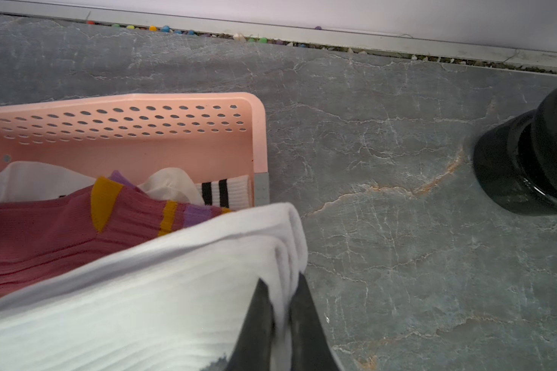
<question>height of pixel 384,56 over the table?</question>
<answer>It's 0 millimeters up.</answer>
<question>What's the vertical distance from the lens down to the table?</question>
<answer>It's 274 millimeters up.</answer>
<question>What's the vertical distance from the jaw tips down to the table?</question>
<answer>I'd estimate 168 millimeters.</answer>
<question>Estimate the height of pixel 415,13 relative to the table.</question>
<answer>Its height is 36 millimeters.</answer>
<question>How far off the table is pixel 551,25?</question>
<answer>Its height is 38 millimeters.</answer>
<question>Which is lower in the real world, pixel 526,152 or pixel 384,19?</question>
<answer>It's pixel 384,19.</answer>
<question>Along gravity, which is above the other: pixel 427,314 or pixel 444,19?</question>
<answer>It's pixel 444,19.</answer>
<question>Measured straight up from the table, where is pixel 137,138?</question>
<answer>Its height is 17 millimeters.</answer>
